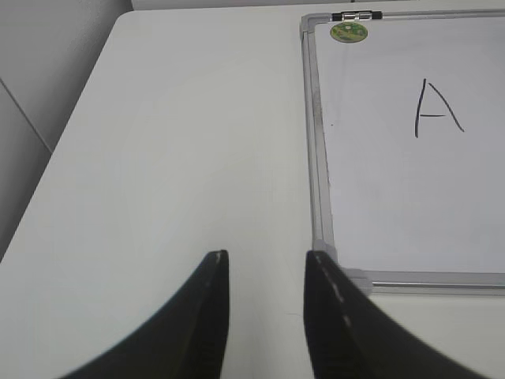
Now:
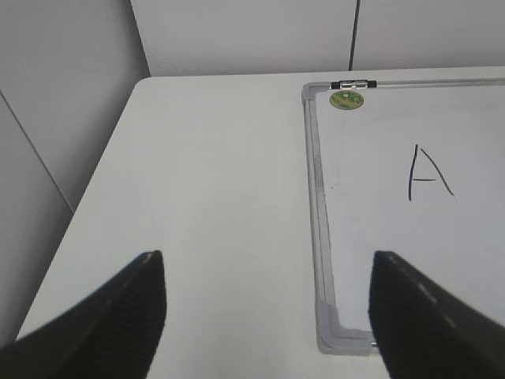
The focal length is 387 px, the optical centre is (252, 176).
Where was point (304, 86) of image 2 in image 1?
[303, 17]
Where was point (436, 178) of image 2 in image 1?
[445, 114]
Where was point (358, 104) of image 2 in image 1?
[362, 37]
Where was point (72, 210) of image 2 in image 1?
[52, 153]
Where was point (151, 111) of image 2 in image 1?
[135, 47]
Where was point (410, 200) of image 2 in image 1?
[416, 136]
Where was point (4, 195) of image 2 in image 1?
out of view
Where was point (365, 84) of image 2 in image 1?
[370, 15]
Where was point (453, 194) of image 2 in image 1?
[463, 130]
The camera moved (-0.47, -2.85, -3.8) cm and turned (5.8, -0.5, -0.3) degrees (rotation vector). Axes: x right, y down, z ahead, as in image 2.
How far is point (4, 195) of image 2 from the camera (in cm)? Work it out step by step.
In image 1: out of view, so can't triangulate
Estimated depth ~ 44.1 cm
